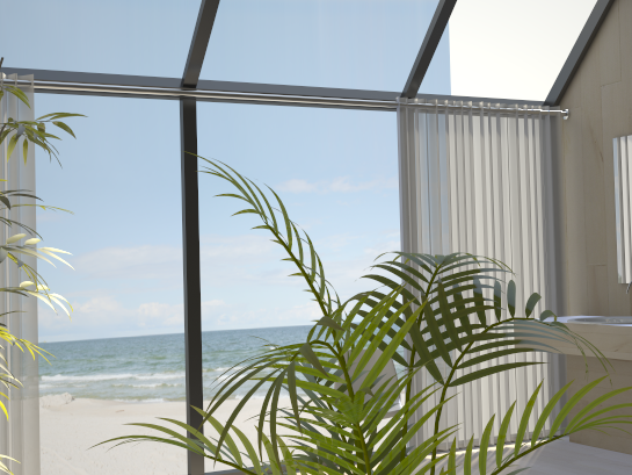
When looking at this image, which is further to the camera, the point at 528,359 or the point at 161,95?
the point at 528,359

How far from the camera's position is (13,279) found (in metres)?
5.00

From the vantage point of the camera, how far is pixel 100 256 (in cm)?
1556

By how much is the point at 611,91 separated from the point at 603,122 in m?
0.20

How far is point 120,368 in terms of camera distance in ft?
51.2

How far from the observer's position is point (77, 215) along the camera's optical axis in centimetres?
1548

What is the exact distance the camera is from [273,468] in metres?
1.71

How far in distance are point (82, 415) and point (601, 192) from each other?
10942mm

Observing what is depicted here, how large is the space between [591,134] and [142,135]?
10514 mm

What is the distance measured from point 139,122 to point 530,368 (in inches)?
418

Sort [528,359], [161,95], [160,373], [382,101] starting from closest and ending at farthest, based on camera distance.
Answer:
[161,95], [382,101], [528,359], [160,373]

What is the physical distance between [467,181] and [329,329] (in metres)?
4.77

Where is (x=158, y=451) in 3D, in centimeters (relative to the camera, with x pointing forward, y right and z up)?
(1574, -240, -325)

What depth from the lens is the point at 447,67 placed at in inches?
659

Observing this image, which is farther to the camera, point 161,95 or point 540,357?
point 540,357

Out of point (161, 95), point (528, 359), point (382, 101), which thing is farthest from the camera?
point (528, 359)

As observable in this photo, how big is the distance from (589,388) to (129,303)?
47.0ft

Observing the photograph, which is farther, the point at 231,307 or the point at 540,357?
the point at 231,307

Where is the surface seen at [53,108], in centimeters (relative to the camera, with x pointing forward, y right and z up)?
(1540, -390, 192)

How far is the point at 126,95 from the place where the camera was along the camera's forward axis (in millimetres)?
5395

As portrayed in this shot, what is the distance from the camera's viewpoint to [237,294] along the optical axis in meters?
16.1

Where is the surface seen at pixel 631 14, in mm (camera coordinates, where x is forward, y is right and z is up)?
(5992, 1860, 1314)

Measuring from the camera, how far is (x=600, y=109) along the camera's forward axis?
6.25m
